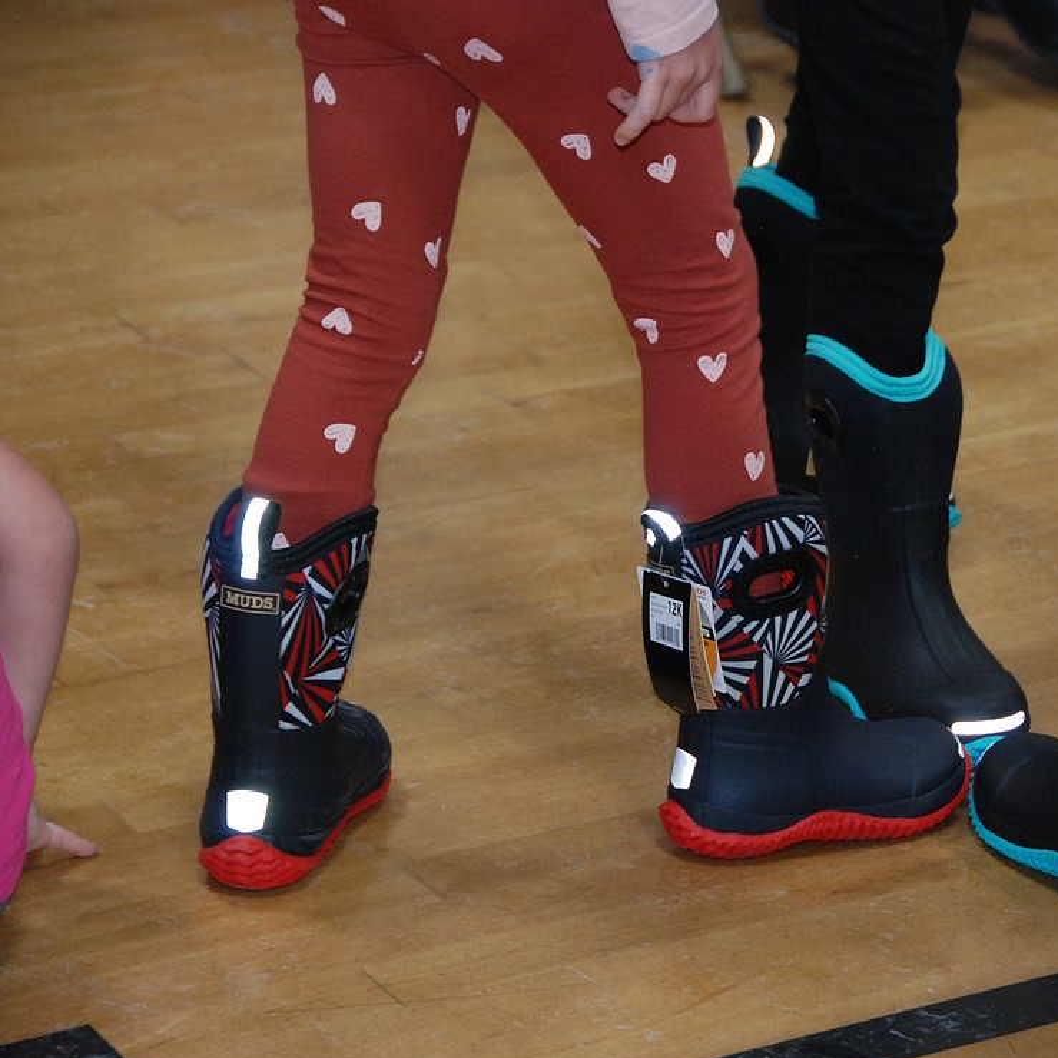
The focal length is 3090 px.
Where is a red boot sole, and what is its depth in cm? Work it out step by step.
Position in the image: (269, 861)
Edges: (215, 876), (390, 789)
Span in the image = √((390 − 215)² + (876 − 789)²) = 195 px
Real span ≈ 12.6 cm
Depth = focal length × real span ÷ span in the image = 3090 × 12.6 ÷ 195 = 199.7 cm
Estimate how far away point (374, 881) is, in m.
2.04
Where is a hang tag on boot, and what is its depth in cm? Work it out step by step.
Position in the image: (680, 640)
Edges: (663, 571), (697, 713)
Span in the image = √((697 − 663)² + (713 − 571)²) = 146 px
Real span ≈ 9.4 cm
Depth = focal length × real span ÷ span in the image = 3090 × 9.4 ÷ 146 = 198.9 cm
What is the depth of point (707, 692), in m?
2.02
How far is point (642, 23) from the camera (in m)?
1.76
